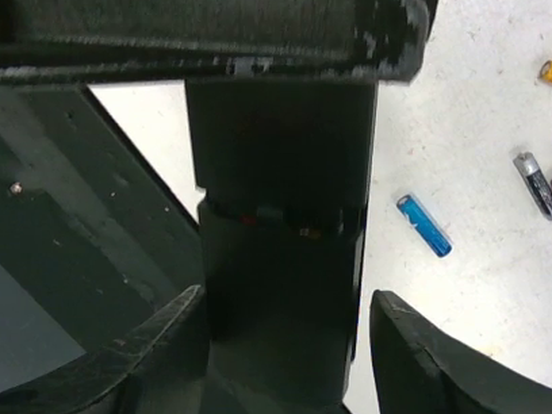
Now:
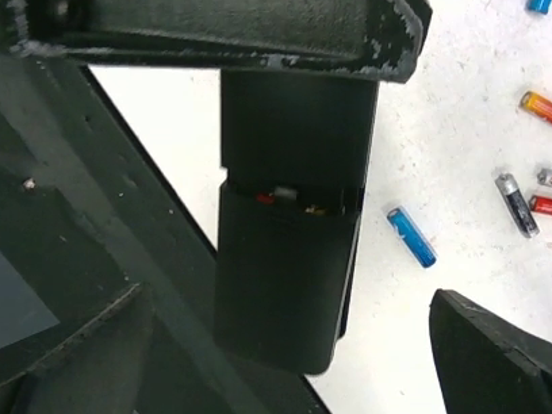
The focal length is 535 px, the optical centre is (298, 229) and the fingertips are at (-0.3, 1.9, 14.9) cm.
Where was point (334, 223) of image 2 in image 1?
[331, 247]
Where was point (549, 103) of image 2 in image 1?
out of view
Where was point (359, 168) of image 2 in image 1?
[357, 183]
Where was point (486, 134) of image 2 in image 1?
[502, 110]
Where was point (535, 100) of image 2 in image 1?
out of view
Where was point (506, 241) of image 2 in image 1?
[528, 224]
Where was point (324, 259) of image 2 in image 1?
[321, 285]
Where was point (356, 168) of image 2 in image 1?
[354, 183]
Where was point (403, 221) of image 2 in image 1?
[415, 208]
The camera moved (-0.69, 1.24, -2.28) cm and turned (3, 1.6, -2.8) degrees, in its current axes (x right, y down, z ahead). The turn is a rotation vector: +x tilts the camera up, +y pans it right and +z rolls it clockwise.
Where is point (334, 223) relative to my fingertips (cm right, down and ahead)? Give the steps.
Match in image 1: (331, 247)
Lens distortion: small
Without the rotation = (331, 247) rotated by (-3, -1.6, 2.8) degrees = (315, 276)
Parallax in y = 276 − 223 = 53 px
Pixels from centre = 276 − 229 = 47 px
Depth = (focal length × move down − pixels from centre × move ahead) ÷ parallax = (535 × 1.24 − 47 × (-2.28)) ÷ 53 = (663.4 − (-107.16)) ÷ 53 = 770.56 ÷ 53 = 14.5 cm
Right of the camera = (x − centre x) × depth ÷ focal length = (334 − 298) × 14.5 ÷ 535 = 1.0 cm
Down from the camera = (y − centre y) × depth ÷ focal length = (223 − 229) × 14.5 ÷ 535 = -0.2 cm
From the fingertips = (right, down, depth) − fingertips = (1.0, -0.2, 14.5) − (-0.3, 1.9, 14.9) = (1.3, -2.1, -0.4) cm
If I closed now, would that point be between the fingertips? maybe
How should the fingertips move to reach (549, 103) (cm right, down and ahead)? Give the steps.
Match in image 1: out of view, so can't triangulate
Depth by eye ≈ 29.8 cm
Right of the camera = (x − centre x) × depth ÷ focal length = (549 − 298) × 29.8 ÷ 535 = 14.0 cm
Down from the camera = (y − centre y) × depth ÷ focal length = (103 − 229) × 29.8 ÷ 535 = -7.0 cm
From the fingertips = (right, down, depth) − fingertips = (14.0, -7.0, 29.8) − (-0.3, 1.9, 14.9) = (14.3, -8.9, 14.9) cm
If I closed now, would that point be between the fingertips? no
